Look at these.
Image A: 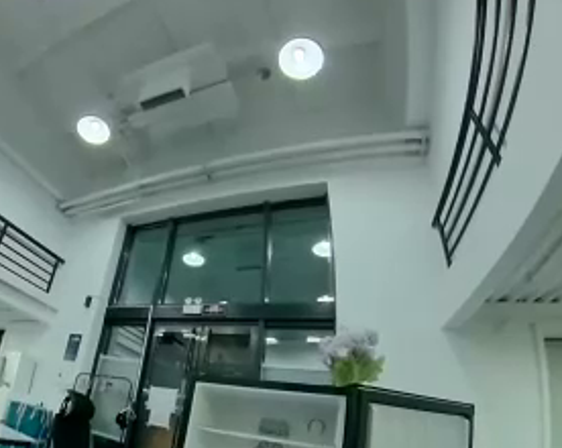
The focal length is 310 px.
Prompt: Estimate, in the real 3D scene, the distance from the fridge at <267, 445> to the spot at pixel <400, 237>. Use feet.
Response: 11.9 feet

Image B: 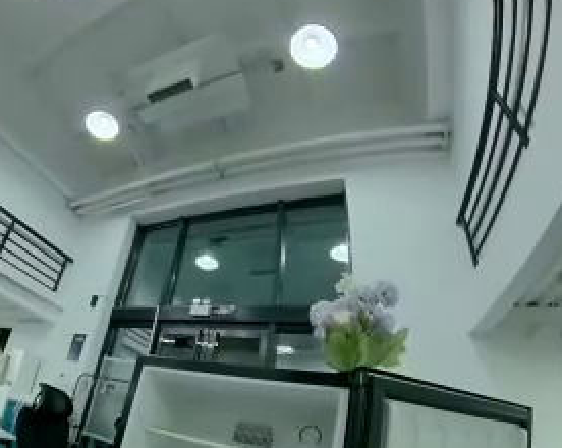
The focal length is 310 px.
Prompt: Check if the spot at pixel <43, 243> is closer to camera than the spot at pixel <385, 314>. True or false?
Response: false

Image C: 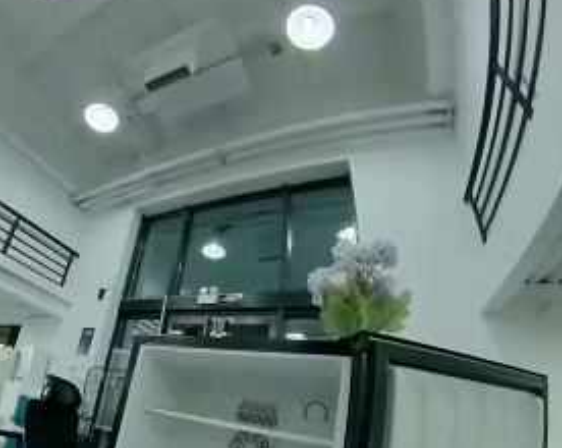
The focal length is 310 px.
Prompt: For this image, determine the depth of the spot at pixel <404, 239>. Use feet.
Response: 11.8 feet

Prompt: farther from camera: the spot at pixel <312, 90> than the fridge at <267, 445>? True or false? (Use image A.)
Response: true

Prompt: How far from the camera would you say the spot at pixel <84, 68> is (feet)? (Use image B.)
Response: 12.8 feet

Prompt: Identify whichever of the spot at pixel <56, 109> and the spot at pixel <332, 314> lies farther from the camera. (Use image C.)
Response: the spot at pixel <56, 109>

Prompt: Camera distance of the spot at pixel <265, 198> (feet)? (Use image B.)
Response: 16.0 feet

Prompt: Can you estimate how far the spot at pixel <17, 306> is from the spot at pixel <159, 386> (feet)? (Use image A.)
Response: 9.0 feet

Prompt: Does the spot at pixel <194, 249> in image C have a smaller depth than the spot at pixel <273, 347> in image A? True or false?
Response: false

